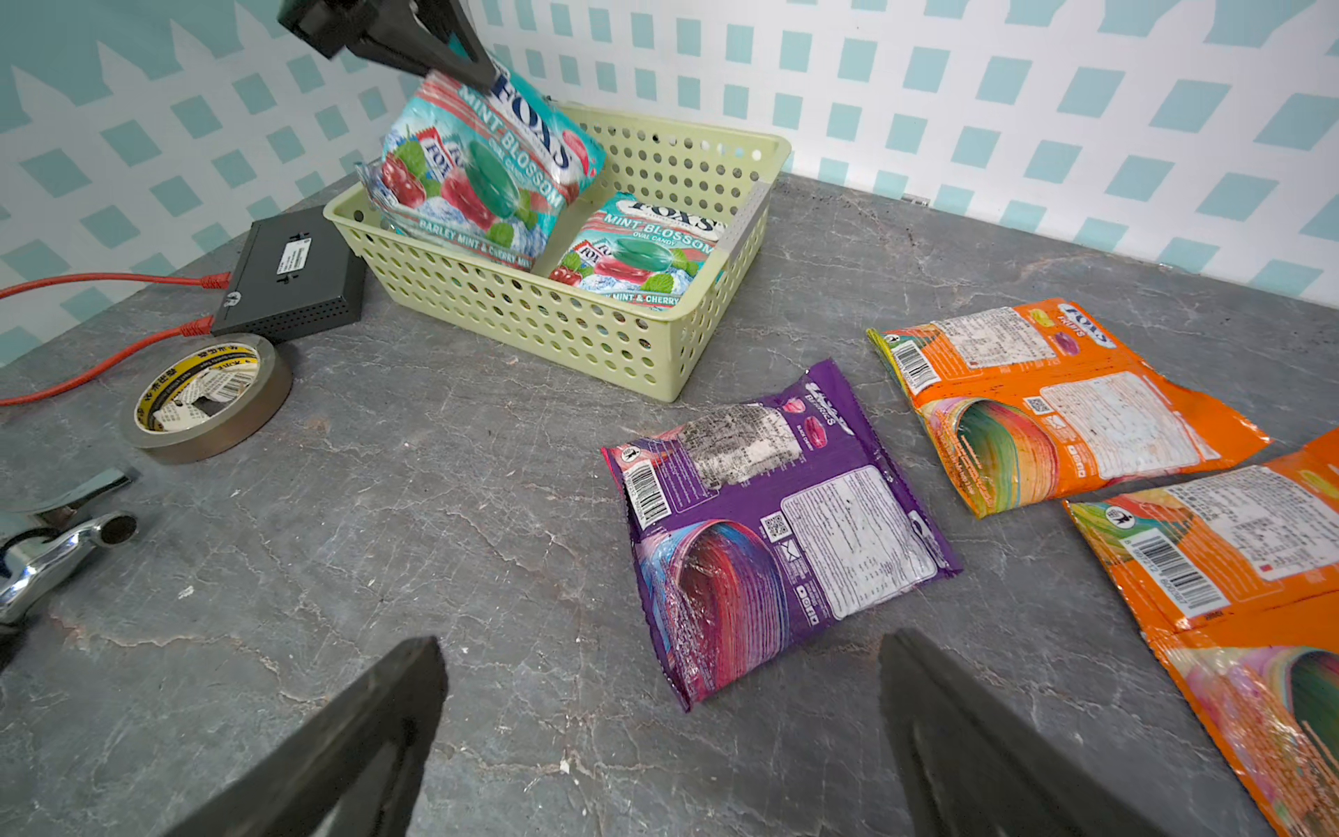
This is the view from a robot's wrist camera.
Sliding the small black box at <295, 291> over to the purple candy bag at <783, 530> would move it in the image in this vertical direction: down.
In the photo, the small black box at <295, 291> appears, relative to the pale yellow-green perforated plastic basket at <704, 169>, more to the left.
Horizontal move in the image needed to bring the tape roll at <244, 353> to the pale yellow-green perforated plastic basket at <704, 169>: right.
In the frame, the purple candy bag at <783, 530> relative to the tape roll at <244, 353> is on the right.
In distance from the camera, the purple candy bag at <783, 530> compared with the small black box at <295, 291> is closer.
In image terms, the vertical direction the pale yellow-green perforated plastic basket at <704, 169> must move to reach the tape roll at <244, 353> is down.
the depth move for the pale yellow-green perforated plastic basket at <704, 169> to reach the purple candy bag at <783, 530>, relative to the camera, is closer
